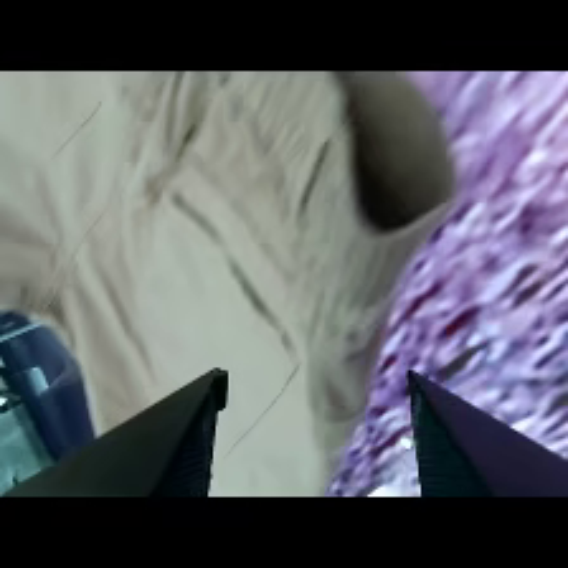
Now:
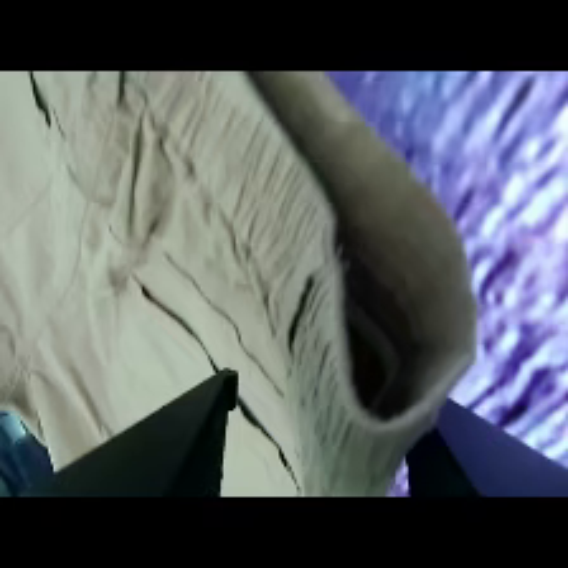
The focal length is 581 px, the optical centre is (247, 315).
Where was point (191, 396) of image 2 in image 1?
on the gripper
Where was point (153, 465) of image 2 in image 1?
on the gripper
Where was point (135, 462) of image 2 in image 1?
on the gripper
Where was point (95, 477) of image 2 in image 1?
on the gripper
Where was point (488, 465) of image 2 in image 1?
on the gripper
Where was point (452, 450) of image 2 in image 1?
on the gripper
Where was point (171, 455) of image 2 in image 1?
on the gripper
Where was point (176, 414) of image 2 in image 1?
on the gripper
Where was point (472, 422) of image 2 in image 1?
on the gripper
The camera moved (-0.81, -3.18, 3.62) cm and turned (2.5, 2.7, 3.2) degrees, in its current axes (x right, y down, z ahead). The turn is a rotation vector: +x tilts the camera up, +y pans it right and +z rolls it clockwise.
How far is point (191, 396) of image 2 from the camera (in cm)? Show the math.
Same point in image 1: it moves with the camera, so can't triangulate
Depth by eye ≈ 14.3 cm
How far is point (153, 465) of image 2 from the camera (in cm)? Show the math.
Same point in image 1: it moves with the camera, so can't triangulate
Depth by eye ≈ 10.8 cm
